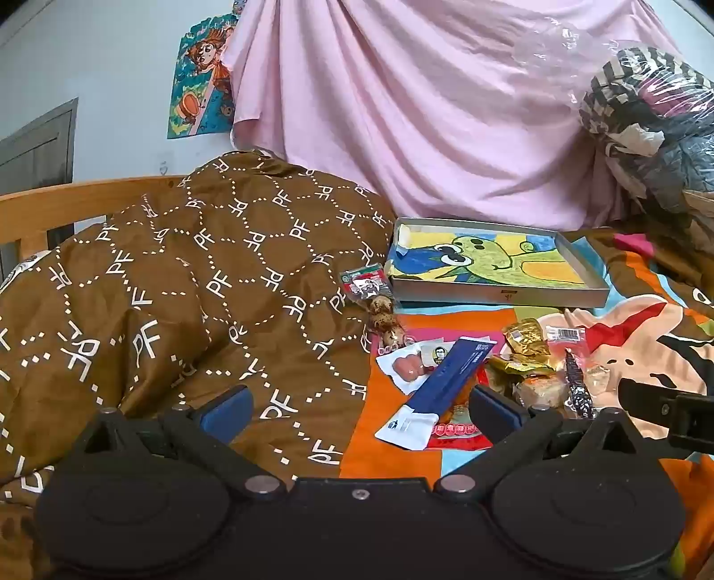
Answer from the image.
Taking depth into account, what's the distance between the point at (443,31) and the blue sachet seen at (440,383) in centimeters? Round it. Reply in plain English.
Roughly 79 centimeters in a straight line.
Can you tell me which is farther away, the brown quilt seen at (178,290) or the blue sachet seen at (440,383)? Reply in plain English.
The blue sachet is the farther one.
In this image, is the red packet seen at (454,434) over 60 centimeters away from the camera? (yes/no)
no
